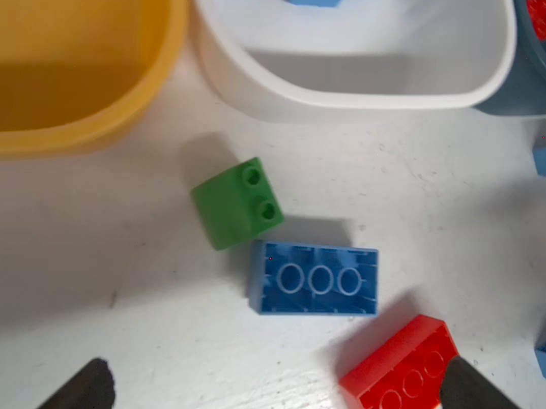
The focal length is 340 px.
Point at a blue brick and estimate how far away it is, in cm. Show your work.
Position in the image: (313, 278)
Edges: (251, 277), (378, 280)
Size in the image = sqrt((378 - 251)^2 + (280 - 277)^2) = 127 px
Actual size ≈ 6.7 cm
Distance = focal length * actual size / size in the image = 340 * 6.7 / 127 = 17.9 cm
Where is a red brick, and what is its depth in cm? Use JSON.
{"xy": [399, 382], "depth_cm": 17.7}
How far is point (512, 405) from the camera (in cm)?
7.5
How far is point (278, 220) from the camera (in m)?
0.160
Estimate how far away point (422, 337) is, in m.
0.184
